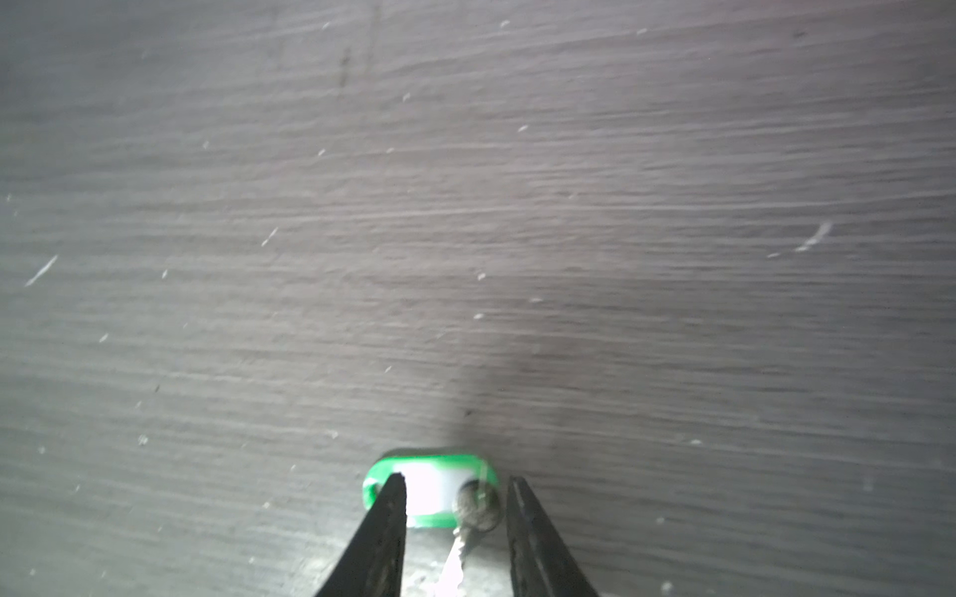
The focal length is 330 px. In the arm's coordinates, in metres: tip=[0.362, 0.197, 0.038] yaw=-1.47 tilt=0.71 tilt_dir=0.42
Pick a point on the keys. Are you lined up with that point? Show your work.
Keys: pixel (430, 488)
Where the gripper would land if lowered straight down: (469, 471)
Error right in the image ≈ -0.015 m
Error up in the image ≈ -0.006 m
Image right, in the arm's axes = (cos(yaw), sin(yaw)) = (cos(-1.47), sin(-1.47)) = (0.101, -0.995)
Image up, in the arm's axes = (-sin(yaw), cos(yaw)) = (0.995, 0.101)
Move = error right * image right + error up * image up = -0.015 * (0.101, -0.995) + (-0.006) * (0.995, 0.101) = (-0.007, 0.014) m
Target = tip + move = (0.362, 0.197) + (-0.007, 0.014) = (0.355, 0.211) m
Length of the move = sqrt((-0.007)^2 + 0.014^2) = 0.016 m
Lined up (within 0.02 m)? 0.016 < 0.02, so yes
